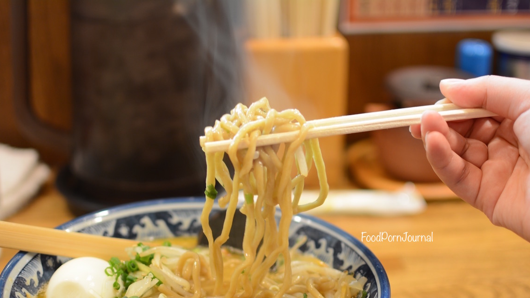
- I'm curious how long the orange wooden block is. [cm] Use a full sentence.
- The maximum extent of the orange wooden block is roughly 12.6 centimetres.
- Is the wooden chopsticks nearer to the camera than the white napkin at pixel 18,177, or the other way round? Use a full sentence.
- Of the white napkin at pixel 18,177 and the wooden chopsticks, nearest the camera position is the wooden chopsticks.
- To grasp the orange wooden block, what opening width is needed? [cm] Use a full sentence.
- The estimated width of the orange wooden block is 8.5 centimetres.
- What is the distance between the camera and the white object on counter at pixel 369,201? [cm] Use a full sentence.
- Along the camera's viewing axis, the white object on counter at pixel 369,201 is 67.2 centimetres out.
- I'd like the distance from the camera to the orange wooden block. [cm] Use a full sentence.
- The depth of the orange wooden block is 67.9 centimetres.
